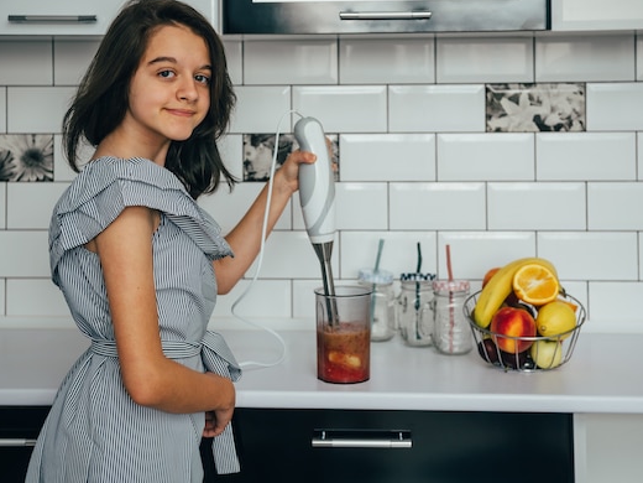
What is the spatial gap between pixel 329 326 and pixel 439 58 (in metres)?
0.77

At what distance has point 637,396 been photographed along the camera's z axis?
1.28m

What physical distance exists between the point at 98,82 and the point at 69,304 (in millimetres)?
341

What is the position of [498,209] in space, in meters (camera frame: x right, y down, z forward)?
(0.41, -0.07, 1.84)

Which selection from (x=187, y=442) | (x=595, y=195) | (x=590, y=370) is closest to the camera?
(x=187, y=442)

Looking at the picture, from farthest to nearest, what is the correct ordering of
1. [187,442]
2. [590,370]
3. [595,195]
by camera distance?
[595,195] → [590,370] → [187,442]

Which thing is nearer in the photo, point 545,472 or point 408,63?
point 545,472

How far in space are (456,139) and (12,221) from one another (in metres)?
1.08

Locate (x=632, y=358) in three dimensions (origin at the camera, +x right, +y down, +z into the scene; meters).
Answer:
(0.61, 0.23, 1.56)

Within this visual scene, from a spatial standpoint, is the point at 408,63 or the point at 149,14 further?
the point at 408,63

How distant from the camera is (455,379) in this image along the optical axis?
1.39 m

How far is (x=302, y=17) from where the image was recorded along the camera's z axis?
1.51m

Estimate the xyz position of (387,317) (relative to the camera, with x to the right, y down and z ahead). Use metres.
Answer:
(0.15, 0.17, 1.74)

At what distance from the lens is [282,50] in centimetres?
185

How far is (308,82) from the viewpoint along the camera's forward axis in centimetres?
185

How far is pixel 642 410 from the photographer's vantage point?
4.19ft

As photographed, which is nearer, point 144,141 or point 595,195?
point 144,141

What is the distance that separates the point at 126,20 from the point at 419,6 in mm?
575

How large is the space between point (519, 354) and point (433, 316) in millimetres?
250

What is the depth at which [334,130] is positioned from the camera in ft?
6.08

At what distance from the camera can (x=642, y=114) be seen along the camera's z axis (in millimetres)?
1807

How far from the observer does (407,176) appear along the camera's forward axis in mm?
1850

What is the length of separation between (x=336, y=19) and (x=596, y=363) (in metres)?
0.83
